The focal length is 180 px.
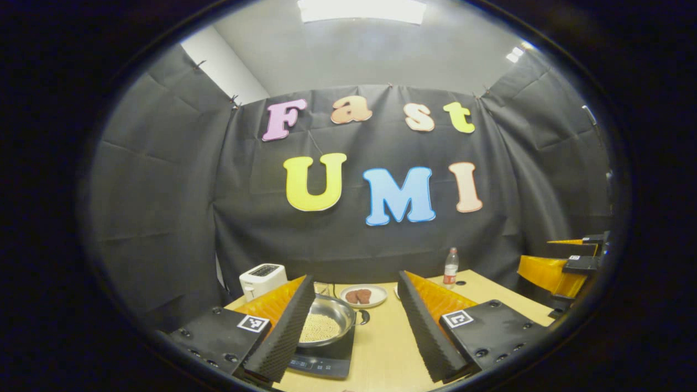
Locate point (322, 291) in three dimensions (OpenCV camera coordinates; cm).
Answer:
(-11.1, 45.4, 63.8)

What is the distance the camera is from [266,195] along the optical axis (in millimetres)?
937

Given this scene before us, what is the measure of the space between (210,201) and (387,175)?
1.099m

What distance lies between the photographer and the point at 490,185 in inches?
32.97

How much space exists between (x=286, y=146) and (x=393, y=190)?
2.250ft

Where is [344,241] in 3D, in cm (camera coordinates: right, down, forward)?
(-2.3, 26.7, 88.4)

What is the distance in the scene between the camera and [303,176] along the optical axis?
0.941 meters

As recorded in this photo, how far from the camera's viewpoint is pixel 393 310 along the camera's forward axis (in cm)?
54.3

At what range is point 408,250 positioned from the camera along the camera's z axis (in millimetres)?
846

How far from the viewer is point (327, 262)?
87.3cm

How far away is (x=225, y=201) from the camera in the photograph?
94.1cm

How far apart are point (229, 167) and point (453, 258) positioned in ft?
4.669

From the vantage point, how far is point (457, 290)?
23.05 inches

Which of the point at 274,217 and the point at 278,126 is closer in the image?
the point at 274,217

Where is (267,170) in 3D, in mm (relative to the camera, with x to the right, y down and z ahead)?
(-478, -175, 962)

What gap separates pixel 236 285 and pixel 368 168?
4.020 ft

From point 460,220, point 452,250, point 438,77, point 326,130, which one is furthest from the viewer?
point 438,77

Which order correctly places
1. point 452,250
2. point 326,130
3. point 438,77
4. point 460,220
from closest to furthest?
1. point 452,250
2. point 460,220
3. point 326,130
4. point 438,77

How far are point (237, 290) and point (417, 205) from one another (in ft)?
4.320

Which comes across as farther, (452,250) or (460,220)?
(460,220)

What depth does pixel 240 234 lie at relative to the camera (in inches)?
35.98

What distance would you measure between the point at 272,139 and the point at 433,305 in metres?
1.179
